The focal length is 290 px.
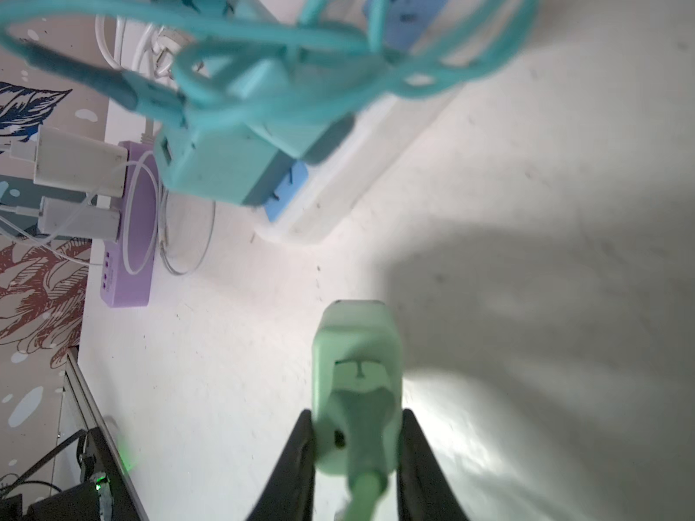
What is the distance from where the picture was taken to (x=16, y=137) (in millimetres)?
448

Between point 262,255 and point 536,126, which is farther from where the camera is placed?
point 262,255

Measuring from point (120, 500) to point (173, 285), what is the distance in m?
0.239

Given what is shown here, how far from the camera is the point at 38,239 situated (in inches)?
19.28

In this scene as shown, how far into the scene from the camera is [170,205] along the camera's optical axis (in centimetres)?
29.8

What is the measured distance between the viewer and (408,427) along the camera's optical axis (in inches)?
3.13

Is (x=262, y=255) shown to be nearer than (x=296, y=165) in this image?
No

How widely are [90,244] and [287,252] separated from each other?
1.818ft

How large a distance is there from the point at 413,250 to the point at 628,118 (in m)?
0.080

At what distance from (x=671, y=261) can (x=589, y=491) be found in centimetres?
7.0

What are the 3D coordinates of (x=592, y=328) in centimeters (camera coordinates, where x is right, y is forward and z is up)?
(7.8, 9.0, -2.0)

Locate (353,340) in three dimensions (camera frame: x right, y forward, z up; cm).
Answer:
(0.2, 8.1, -2.1)

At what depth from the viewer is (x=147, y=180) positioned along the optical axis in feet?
0.985

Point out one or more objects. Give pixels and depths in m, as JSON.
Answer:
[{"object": "mint-green plastic plug", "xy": [359, 352], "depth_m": 0.081}]

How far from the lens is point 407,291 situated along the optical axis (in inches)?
5.15

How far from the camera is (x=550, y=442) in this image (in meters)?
0.097

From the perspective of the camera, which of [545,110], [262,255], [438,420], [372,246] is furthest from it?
[262,255]

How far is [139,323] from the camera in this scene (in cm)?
33.7
